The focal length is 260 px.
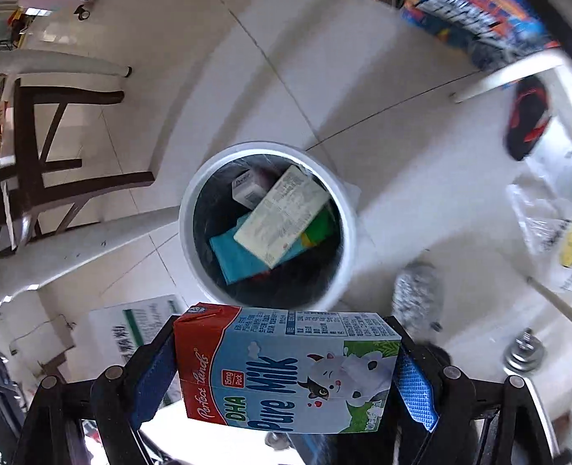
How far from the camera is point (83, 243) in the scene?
1.156 feet

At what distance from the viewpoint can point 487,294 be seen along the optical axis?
457mm

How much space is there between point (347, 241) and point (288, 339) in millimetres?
212

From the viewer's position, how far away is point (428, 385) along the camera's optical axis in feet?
0.208

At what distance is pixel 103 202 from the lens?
79.4 centimetres

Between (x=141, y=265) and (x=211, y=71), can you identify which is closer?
(x=211, y=71)

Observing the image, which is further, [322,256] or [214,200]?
[322,256]

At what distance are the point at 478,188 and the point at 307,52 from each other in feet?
1.542

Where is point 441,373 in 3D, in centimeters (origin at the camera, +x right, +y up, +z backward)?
(5.5, -4.8, -6.8)

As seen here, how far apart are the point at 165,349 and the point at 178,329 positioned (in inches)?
0.40

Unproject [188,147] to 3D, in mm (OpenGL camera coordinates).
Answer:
(-256, 229, -620)

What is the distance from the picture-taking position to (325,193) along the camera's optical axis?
34.8cm

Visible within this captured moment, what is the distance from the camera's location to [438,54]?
38.2 centimetres

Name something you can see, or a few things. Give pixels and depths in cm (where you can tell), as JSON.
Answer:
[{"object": "plastic bag", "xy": [568, 237]}, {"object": "bin", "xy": [192, 249], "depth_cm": 36.6}]

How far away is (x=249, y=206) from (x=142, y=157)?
512 mm

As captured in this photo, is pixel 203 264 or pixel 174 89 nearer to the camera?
pixel 203 264

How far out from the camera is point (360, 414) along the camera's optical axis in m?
0.086

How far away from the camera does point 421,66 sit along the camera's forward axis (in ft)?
1.329
